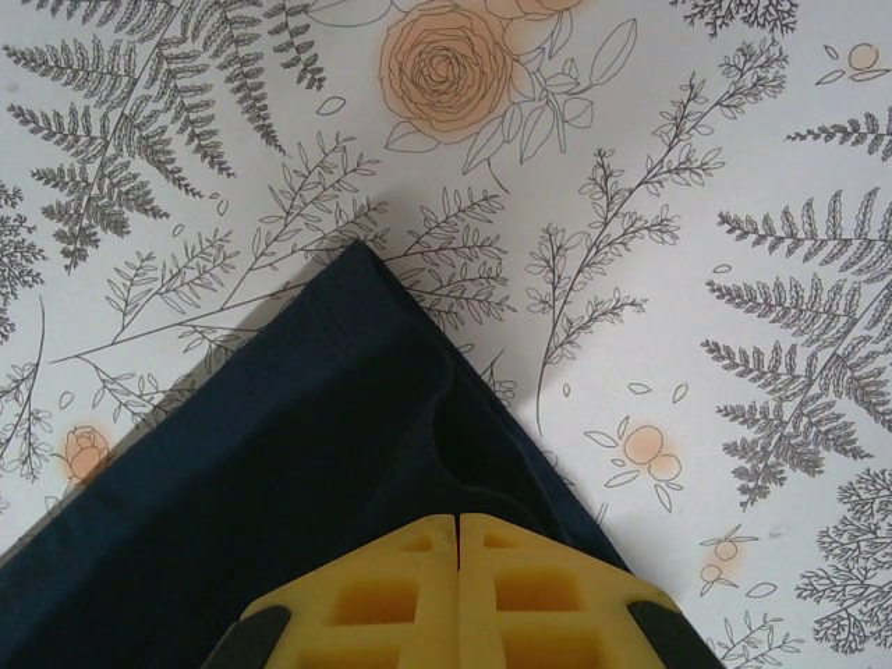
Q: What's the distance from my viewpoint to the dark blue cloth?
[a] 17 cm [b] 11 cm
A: a
